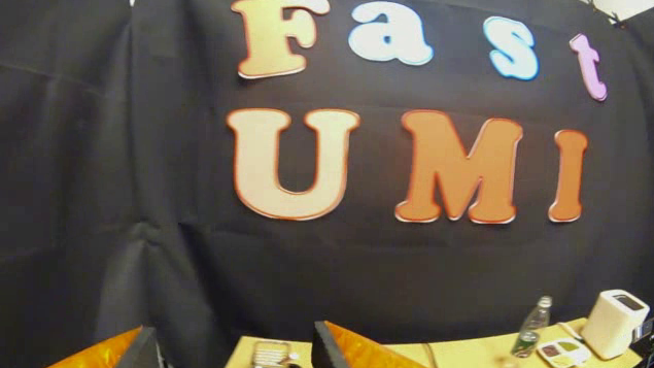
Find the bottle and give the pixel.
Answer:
(531, 328)

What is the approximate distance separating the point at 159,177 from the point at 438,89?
81.4 cm

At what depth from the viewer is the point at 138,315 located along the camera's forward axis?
788 mm

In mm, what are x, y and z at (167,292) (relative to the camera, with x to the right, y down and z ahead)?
(-463, 381, 860)

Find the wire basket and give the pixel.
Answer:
(269,367)

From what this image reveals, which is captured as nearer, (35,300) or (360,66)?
(35,300)

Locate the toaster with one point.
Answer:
(614, 323)

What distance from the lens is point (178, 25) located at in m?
0.831

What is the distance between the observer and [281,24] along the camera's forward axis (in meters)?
0.818

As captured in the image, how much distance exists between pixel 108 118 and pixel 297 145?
51.1 centimetres

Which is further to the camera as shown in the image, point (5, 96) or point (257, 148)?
point (257, 148)

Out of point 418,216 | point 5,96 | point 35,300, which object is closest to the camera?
point 5,96

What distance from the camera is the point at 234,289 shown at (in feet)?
2.732

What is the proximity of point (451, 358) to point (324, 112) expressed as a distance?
2.463 feet

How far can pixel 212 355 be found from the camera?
3.137 feet

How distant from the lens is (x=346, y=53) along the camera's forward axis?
809 mm

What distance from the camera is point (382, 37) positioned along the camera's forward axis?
2.637 ft

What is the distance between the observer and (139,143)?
2.704ft

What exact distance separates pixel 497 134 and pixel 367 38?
0.444m

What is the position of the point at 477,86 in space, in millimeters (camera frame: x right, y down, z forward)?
(423, -285, 792)
